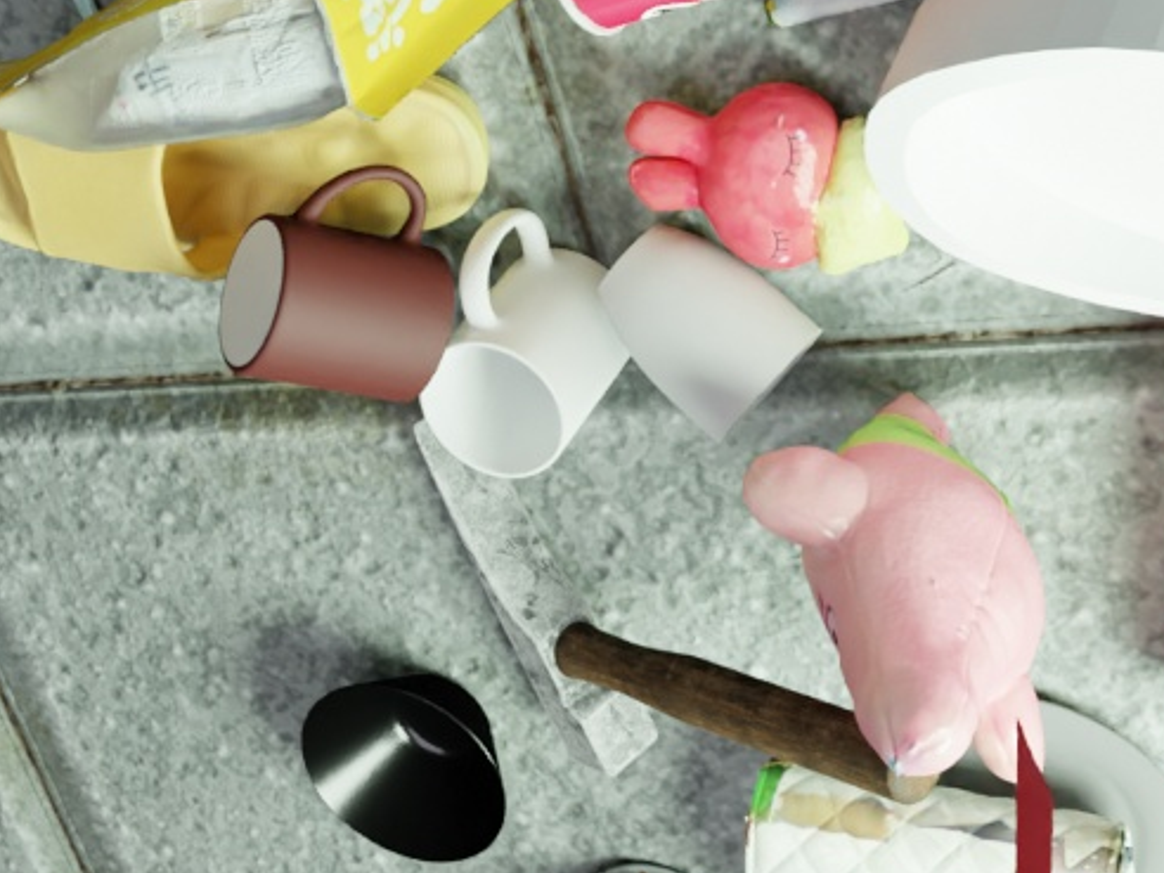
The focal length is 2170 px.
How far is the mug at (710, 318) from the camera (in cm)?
102.0
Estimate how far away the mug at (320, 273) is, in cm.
98.5
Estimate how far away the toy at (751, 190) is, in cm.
97.1
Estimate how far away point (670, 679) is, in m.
1.012
